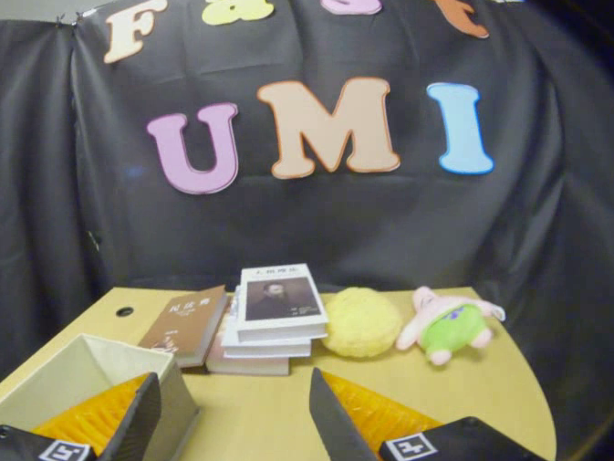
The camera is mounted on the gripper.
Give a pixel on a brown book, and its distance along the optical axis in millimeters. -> [187, 323], 567 millimetres
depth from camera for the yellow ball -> 534 millimetres.
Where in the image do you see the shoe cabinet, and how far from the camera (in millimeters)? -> The camera can't see the shoe cabinet from here.
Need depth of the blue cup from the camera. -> I can't answer that: there isn't a blue cup in the photo.
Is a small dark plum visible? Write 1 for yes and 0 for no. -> 0
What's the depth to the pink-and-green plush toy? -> 507 millimetres.
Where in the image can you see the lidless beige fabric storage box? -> [76, 375]
